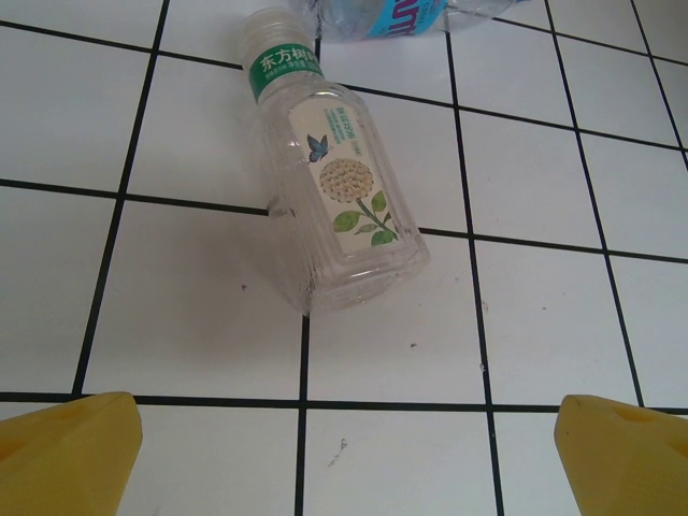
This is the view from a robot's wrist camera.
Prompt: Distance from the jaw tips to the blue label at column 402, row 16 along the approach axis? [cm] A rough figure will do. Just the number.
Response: 23

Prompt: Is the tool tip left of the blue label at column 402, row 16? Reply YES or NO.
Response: YES.

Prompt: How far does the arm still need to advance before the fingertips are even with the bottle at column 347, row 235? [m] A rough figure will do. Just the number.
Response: 0.09

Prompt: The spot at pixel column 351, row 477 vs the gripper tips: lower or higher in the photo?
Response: Lower.

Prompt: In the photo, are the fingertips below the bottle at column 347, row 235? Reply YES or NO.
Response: YES.

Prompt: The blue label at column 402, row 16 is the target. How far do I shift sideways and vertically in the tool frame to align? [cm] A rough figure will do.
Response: right 3, up 9

